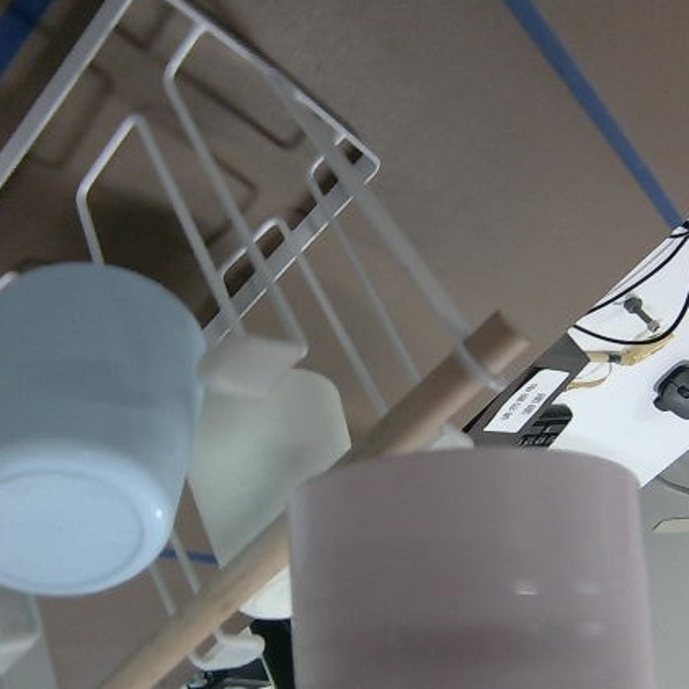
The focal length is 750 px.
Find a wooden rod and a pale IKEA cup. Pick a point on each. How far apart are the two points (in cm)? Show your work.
Wooden rod: at (449, 387), depth ≈ 21.1 cm
Pale IKEA cup: at (471, 629), depth ≈ 11.6 cm
Gap across the image ≈ 3.5 cm
Depth gap = 21.1 - 11.6 = 9.5 cm
Distance = sqrt(gap across the image^2 + depth gap^2) = sqrt(3.5^2 + 9.5^2) = 10.1 cm
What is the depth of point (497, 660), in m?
0.115
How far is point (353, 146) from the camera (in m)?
0.351
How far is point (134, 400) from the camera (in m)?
0.205
